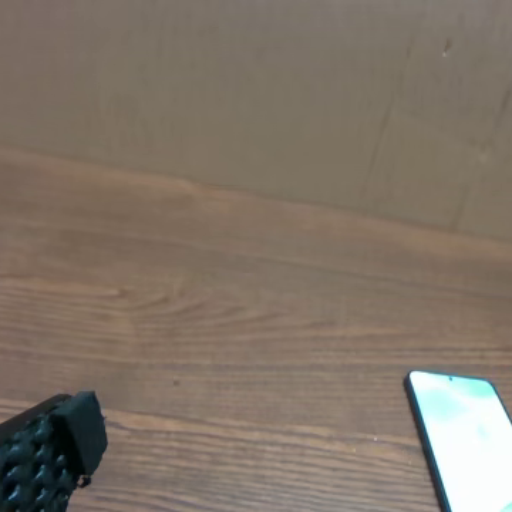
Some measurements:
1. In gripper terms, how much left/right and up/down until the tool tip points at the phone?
4.4 inches to the right, 7.3 inches down
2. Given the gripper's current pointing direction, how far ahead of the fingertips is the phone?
around 5.7 inches
